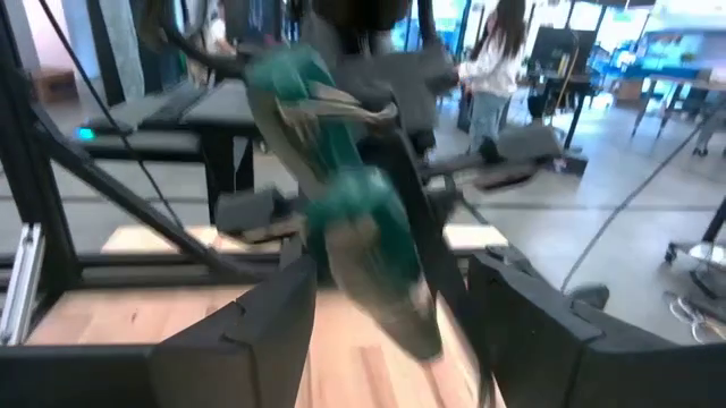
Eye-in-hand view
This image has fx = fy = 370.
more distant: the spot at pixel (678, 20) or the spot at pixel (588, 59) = The spot at pixel (678, 20)
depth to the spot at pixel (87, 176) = 0.45 metres
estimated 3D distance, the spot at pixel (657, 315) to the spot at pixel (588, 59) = 3.14 metres
